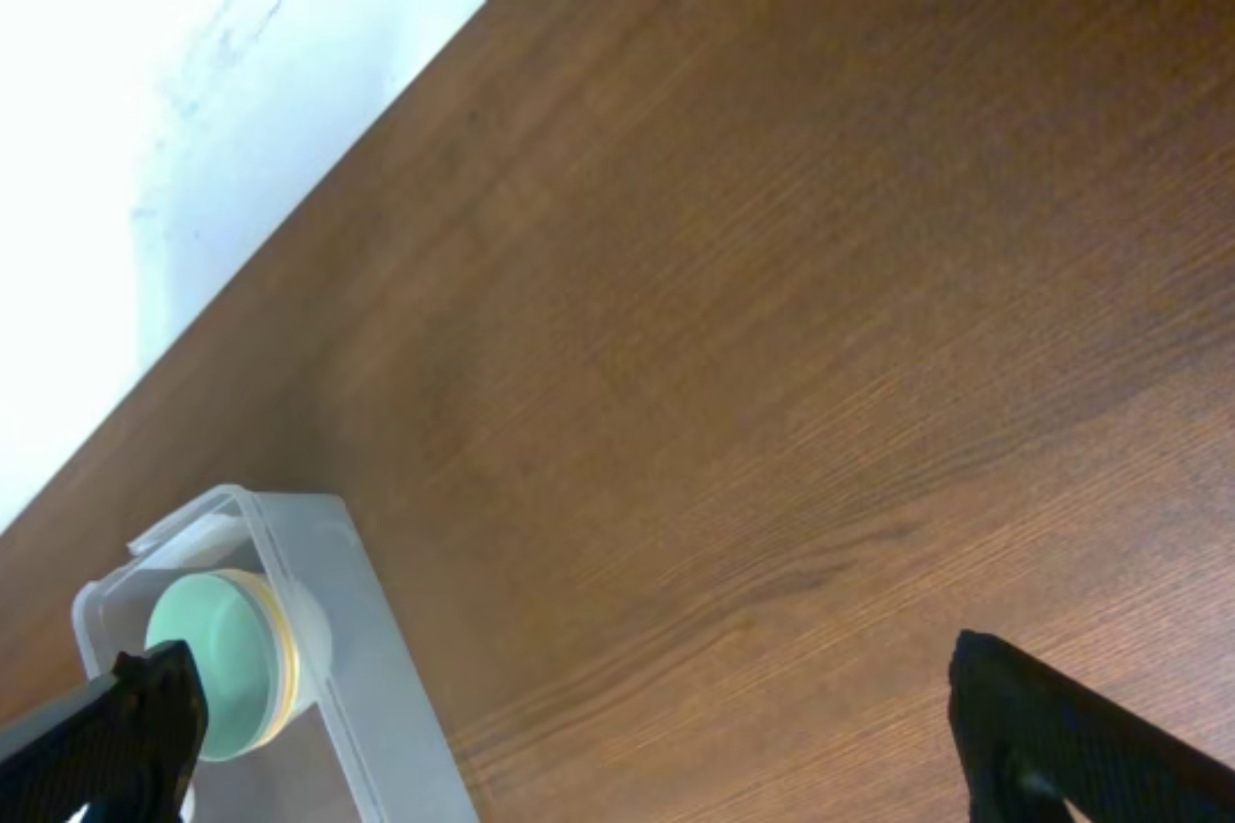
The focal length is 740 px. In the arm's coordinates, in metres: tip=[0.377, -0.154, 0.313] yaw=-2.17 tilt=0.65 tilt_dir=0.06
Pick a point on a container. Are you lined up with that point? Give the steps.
Container: at (353, 764)
Going straight down, the gripper lands at: (825, 519)
Error right in the picture ≈ -0.243 m
Error up in the picture ≈ -0.139 m
Picture right, in the arm's axes = (cos(yaw), sin(yaw)) = (cos(-2.17), sin(-2.17)) = (-0.564, -0.826)
Picture up, in the arm's axes = (-sin(yaw), cos(yaw)) = (0.826, -0.564)
Move = error right × picture right + error up × picture up = -0.243 × (-0.564, -0.826) + (-0.139) × (0.826, -0.564) = (0.022, 0.279) m
Target = tip + move = (0.377, -0.154) + (0.022, 0.279) = (0.399, 0.125) m
Length of the move = √(0.022² + 0.279²) = 0.280 m
Lined up (within 0.02 m)? 0.280 ≥ 0.02, so no
